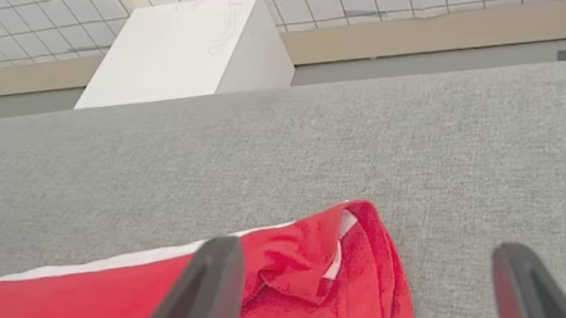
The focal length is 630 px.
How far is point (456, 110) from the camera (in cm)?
33.9
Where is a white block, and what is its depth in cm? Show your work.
Pixel: (199, 49)
Edge pixels: (105, 57), (279, 38)
Size in the image = √((279 - 105)² + (57 - 38)²) = 175 px
Real size ≈ 24.9 cm
Distance = focal length · real size / size in the image = 630 · 24.9 / 175 = 89.6 cm
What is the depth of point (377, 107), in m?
0.363
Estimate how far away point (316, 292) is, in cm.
24.5
